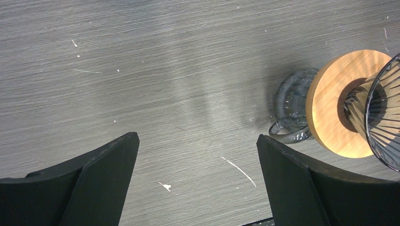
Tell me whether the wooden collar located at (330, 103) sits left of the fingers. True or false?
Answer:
false
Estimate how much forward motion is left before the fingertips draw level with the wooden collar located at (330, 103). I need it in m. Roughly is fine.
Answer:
0.07
